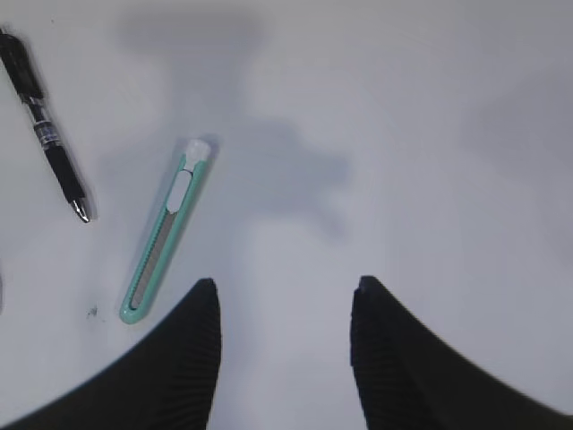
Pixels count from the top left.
The camera is separated from the green utility knife by 29 cm.
The length of the green utility knife is about 13 cm.
Along the camera's viewing axis, the black pen is 30 cm out.
